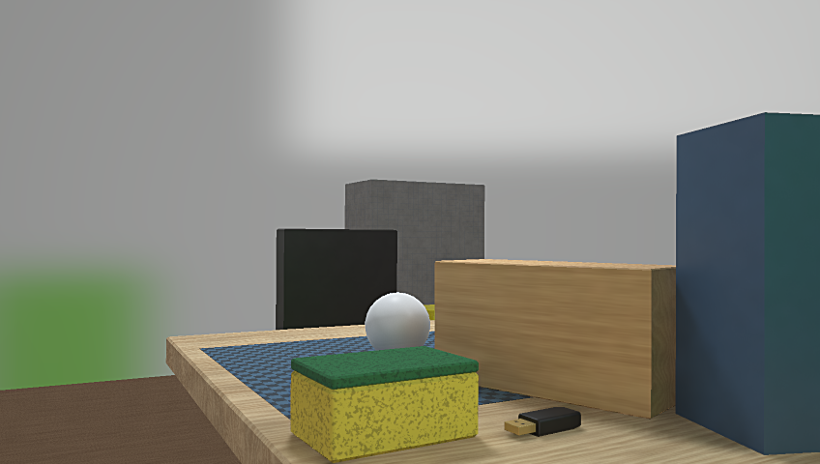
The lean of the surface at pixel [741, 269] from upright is 0°.
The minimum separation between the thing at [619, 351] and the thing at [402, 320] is 5 cm.
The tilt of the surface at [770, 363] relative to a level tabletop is 90°.
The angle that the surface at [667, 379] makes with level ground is 90°.
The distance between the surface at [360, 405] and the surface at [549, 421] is 11 cm.
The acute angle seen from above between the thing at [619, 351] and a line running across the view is 41°.
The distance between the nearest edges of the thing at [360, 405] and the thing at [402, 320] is 15 cm.
